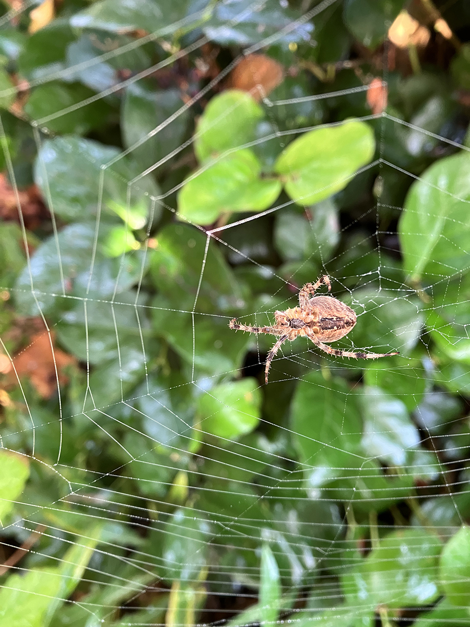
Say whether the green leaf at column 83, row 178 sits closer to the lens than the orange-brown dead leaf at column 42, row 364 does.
yes
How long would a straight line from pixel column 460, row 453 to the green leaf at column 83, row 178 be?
21.3 centimetres
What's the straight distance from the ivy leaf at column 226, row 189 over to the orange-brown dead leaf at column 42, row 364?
15.8 centimetres
